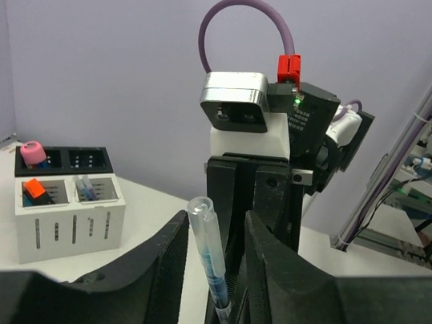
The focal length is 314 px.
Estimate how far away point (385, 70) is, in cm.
69.2
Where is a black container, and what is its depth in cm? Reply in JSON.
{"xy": [89, 158], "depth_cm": 74.9}
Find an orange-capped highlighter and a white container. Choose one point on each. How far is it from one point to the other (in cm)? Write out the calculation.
Orange-capped highlighter: pixel (34, 189), depth ≈ 58.8 cm
White container: pixel (69, 221), depth ≈ 58.8 cm
Difference in the image plane ≈ 8.9 cm
Depth difference = 58.8 − 58.8 = 0.0 cm
Distance = √(difference in the image plane² + depth difference²) = √(8.9² + 0.0²) = 8.9 cm
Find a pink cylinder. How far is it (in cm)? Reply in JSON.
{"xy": [33, 152], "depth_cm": 65.3}
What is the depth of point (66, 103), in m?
0.876
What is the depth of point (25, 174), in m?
0.614
